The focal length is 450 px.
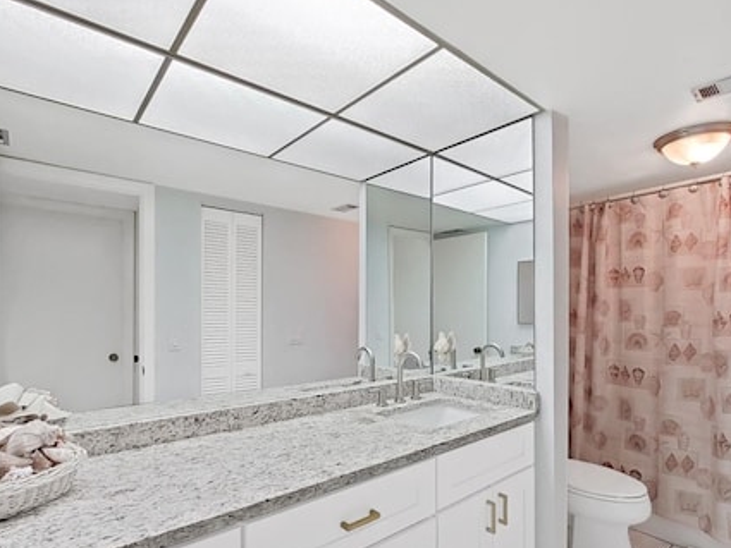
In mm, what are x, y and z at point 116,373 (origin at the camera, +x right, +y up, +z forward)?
(-770, -316, 1412)

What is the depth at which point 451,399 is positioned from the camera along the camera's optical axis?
81.4 inches

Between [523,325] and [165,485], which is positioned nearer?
[165,485]

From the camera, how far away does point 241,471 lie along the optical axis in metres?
1.16

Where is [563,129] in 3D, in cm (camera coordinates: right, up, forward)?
(83, 59, 192)

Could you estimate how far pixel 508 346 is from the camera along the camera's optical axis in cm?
210

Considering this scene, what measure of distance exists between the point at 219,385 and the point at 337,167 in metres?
1.08

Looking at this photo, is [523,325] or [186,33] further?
[523,325]

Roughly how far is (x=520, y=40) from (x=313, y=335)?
1241mm

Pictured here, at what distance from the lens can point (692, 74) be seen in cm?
157

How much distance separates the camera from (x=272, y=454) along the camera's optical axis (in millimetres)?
1301

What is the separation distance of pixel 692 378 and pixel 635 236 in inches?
33.8

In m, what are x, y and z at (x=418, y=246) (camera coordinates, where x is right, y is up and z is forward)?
(0.28, 0.13, 2.36)

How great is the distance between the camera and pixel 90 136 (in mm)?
1541

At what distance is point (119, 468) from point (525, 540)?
4.81ft

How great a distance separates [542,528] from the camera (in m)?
1.77

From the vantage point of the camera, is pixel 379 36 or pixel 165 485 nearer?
pixel 165 485

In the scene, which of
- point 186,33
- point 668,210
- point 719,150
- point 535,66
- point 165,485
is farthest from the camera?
point 668,210

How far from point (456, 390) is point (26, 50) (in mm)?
1969

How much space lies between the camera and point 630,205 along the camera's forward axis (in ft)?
8.85

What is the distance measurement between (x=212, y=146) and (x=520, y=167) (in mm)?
1291

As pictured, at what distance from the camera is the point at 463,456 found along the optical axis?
1.46 m

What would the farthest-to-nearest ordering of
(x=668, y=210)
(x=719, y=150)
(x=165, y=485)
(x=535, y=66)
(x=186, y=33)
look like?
1. (x=668, y=210)
2. (x=719, y=150)
3. (x=535, y=66)
4. (x=186, y=33)
5. (x=165, y=485)
